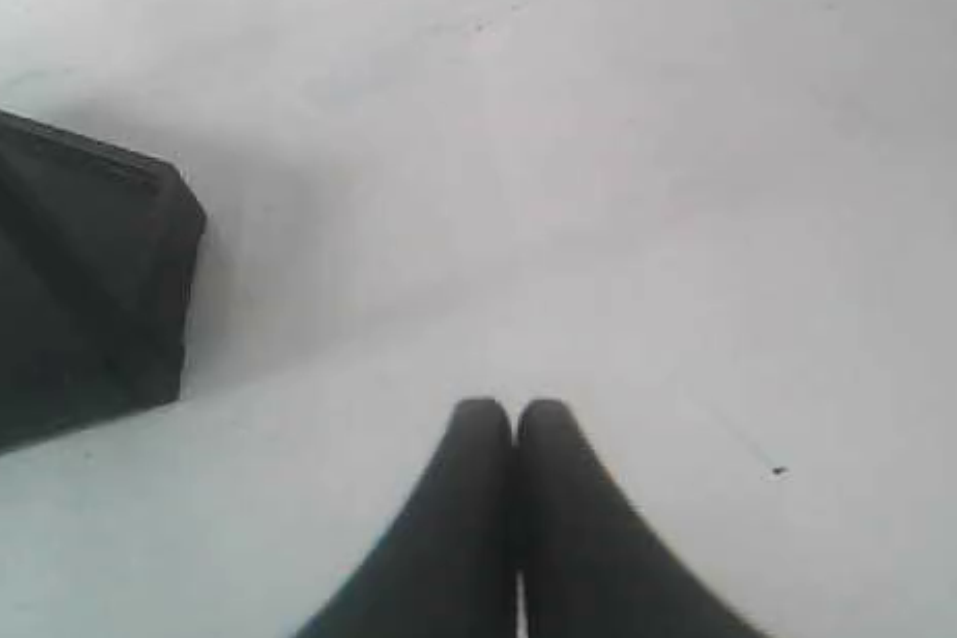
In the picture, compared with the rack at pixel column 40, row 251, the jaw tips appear lower.
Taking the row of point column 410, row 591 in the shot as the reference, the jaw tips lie above it.
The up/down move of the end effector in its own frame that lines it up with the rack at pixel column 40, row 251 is 5 cm down.
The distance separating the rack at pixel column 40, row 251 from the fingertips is 23 cm.
